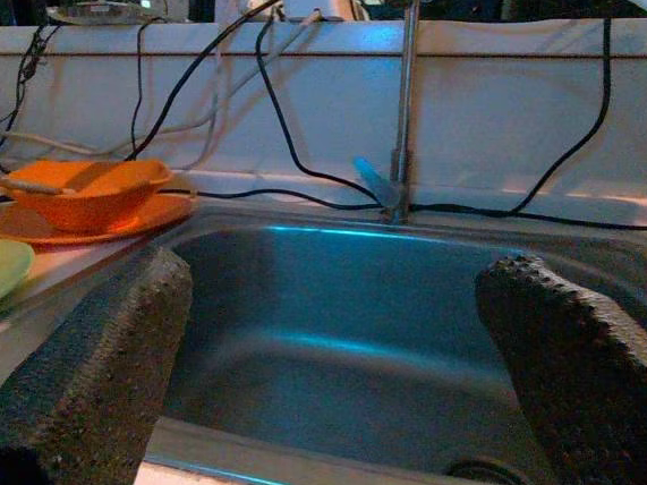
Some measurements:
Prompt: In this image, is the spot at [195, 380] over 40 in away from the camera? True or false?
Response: false

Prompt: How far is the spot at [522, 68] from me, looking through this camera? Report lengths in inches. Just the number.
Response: 20.6

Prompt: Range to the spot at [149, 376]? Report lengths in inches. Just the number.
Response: 3.0

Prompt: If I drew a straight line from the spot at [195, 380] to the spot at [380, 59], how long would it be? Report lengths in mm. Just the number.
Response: 436

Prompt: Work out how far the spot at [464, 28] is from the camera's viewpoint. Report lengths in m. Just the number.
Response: 0.501

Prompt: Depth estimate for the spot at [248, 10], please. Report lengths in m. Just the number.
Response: 0.566

